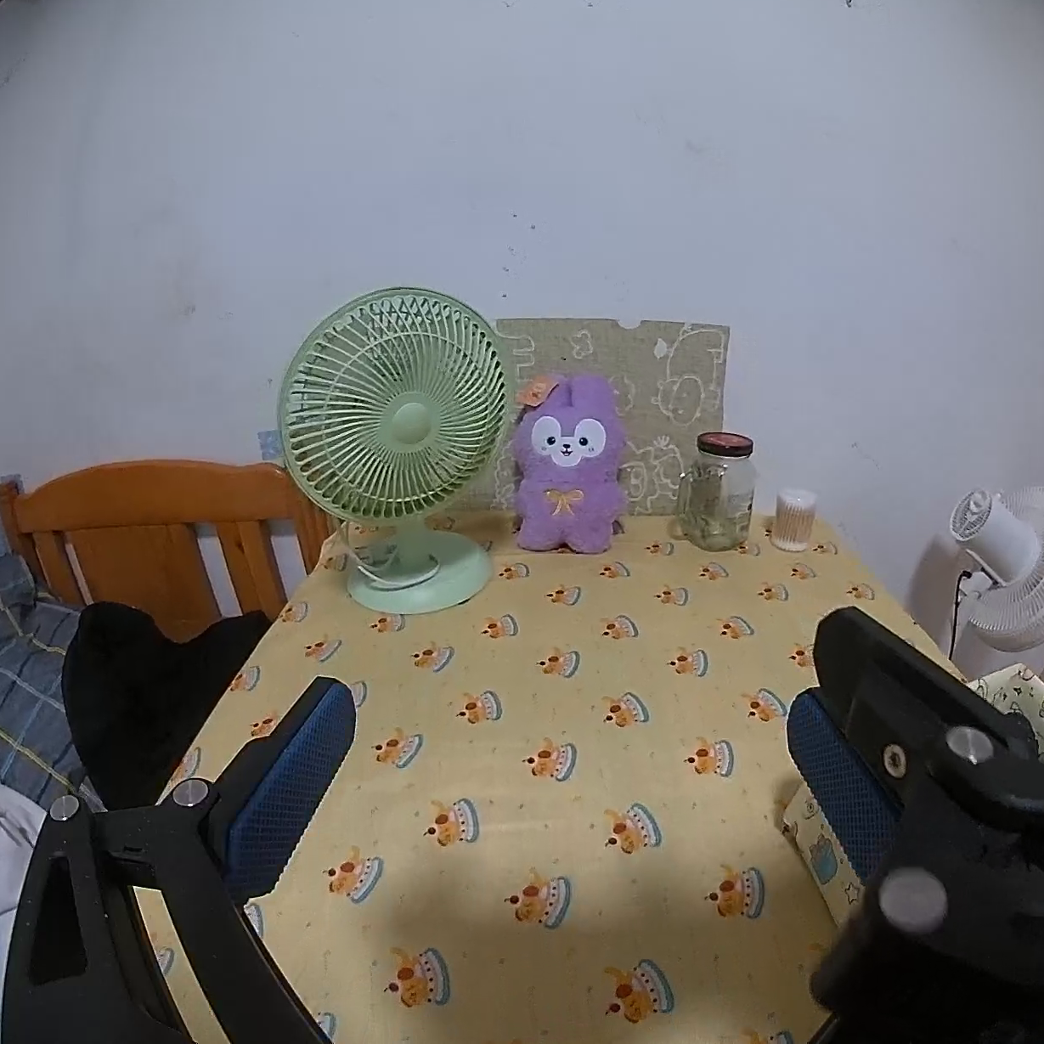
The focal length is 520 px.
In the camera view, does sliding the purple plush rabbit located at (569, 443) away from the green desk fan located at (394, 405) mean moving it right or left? Right.
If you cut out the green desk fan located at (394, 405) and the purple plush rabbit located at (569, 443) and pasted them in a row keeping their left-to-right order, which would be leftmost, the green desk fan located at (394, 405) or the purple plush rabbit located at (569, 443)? The green desk fan.
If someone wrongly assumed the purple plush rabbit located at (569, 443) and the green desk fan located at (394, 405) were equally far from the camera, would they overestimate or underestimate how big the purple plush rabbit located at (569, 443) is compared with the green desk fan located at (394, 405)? Underestimate.
